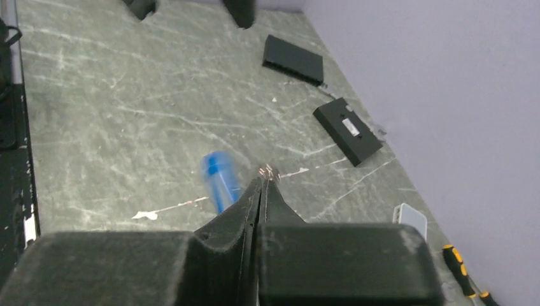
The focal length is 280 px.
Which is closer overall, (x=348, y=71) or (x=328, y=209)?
(x=328, y=209)

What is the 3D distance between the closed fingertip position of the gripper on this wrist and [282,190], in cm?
37.2

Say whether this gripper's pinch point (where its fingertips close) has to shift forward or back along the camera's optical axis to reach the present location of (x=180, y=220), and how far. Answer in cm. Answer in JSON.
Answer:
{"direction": "forward", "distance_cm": 26.9}

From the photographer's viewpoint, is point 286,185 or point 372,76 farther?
point 372,76

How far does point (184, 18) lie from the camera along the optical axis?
2.128 ft

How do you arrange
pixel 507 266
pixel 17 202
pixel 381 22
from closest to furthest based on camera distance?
pixel 17 202, pixel 507 266, pixel 381 22

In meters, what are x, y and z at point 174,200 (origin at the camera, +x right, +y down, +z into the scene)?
(-0.157, 0.076, 0.429)

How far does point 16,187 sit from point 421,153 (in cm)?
74.5

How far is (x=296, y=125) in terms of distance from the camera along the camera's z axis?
0.615 meters

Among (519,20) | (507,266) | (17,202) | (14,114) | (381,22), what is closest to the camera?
(17,202)

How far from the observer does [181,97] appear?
0.532 m

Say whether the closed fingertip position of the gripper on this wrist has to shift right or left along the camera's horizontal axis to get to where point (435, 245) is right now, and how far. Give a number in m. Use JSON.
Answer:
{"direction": "right", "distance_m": 0.025}

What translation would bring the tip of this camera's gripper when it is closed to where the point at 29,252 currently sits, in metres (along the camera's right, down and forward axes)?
(-0.024, -0.007, -0.116)

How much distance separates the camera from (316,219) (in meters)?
0.513

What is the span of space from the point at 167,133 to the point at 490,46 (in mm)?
613

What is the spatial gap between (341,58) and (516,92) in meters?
0.423

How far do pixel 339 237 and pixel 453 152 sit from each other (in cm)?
67.3

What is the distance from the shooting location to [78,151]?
1.344 feet

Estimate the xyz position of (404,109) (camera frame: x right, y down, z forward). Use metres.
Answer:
(0.314, -0.102, 0.670)

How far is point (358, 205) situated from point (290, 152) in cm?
17.8

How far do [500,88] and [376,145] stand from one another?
25.3cm

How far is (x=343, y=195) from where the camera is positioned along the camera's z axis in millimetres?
569

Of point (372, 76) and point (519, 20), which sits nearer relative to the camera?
point (519, 20)

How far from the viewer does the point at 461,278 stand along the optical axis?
0.030 m

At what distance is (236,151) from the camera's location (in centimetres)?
52.0

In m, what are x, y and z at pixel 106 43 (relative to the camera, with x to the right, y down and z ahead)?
(-0.323, -0.207, 0.526)

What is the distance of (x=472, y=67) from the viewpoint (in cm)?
53.9
